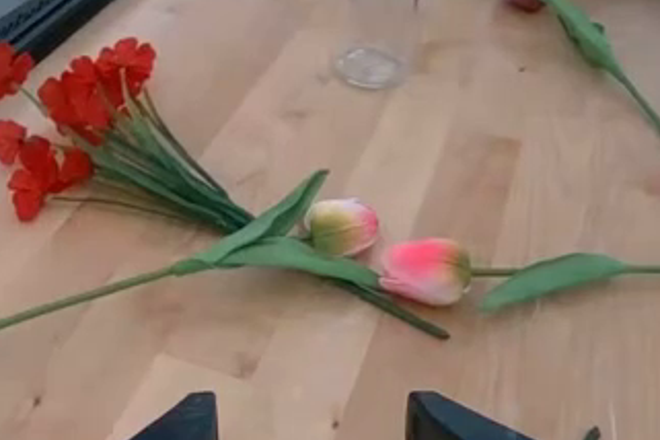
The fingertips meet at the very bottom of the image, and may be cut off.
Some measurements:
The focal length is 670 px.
> Can you see if the pink tulip bud seen at [424, 266] is left of the fingertips?
No.
> left/right distance from the fingertips to the long green leaf seen at [562, 272]
Tell me briefly.
Best guess: 156 mm to the right.
> How far must you still advance to be level with the long green leaf seen at [562, 272]? Tell me briefly.
Looks like 247 mm.
> How much approach distance remains between the fingertips and the pink tulip bud seen at [424, 266]? Tell me briefly.
226 mm from the fingertips.
